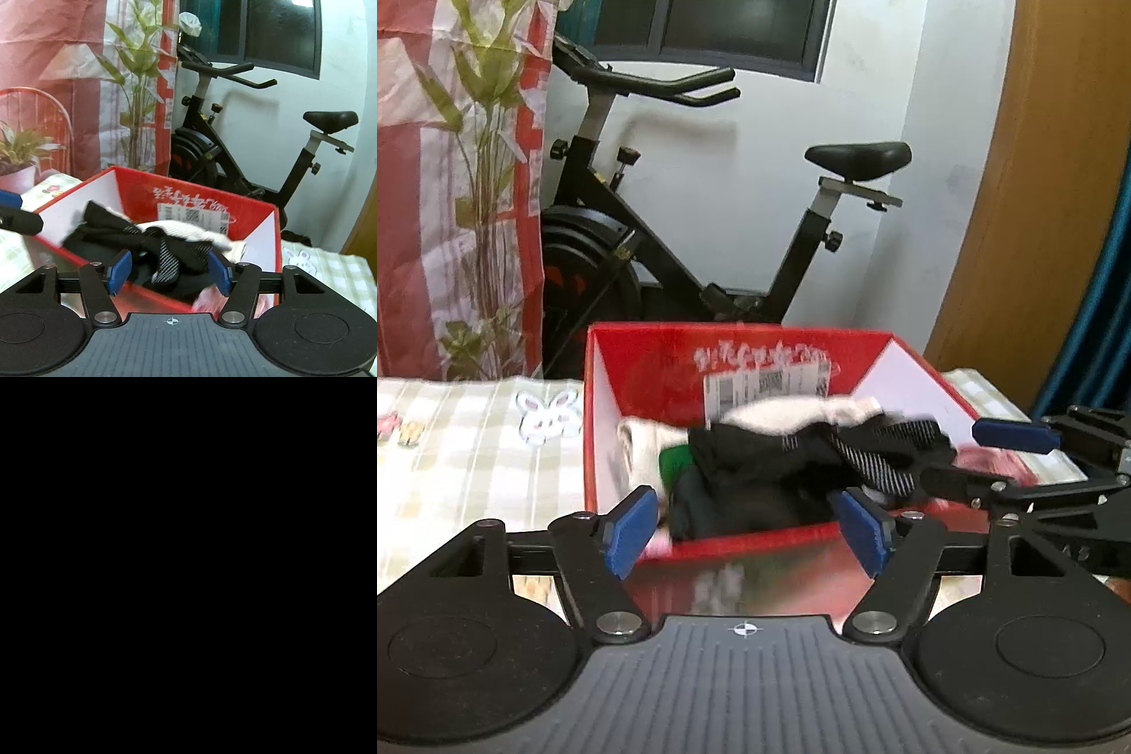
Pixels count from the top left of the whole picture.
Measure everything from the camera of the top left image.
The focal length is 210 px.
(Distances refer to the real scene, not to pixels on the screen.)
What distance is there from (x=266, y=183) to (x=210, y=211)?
0.952m

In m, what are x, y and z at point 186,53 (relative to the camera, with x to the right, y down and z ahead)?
(0.003, -0.643, 0.892)

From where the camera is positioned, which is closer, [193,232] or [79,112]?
[193,232]

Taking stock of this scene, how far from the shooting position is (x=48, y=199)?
0.487 m

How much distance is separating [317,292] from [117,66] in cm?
82.8

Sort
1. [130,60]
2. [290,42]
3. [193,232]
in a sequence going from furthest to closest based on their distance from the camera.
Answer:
[290,42], [130,60], [193,232]

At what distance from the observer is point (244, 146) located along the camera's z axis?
1.234m

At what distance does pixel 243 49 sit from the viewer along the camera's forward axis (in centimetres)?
115.8

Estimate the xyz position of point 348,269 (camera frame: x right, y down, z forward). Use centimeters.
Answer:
(38.2, 17.8, 37.9)

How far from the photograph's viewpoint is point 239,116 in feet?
3.947

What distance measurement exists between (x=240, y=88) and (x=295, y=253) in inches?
40.58

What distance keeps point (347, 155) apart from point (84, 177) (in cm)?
124.1

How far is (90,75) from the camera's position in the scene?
59.6 cm

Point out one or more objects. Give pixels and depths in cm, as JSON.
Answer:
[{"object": "leafy plant", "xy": [134, 87], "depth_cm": 76.7}]

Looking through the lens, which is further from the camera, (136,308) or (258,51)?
(258,51)

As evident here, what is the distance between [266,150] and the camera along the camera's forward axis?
1165 millimetres

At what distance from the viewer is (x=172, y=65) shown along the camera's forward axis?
34.40 inches

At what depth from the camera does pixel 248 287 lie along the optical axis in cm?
7.5
